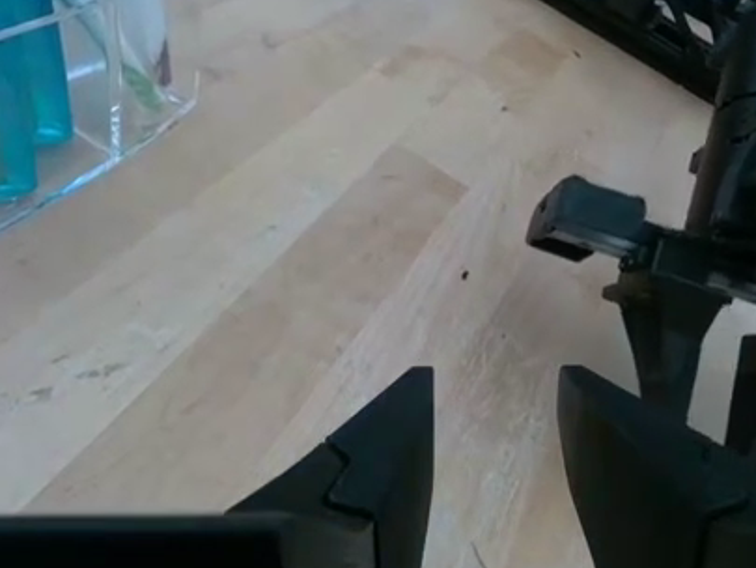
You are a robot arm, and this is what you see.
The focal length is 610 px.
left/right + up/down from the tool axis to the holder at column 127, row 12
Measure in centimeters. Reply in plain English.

I'd say 13.6 cm to the left and 7.5 cm up.

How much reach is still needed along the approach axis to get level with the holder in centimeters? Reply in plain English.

16.8 cm more.

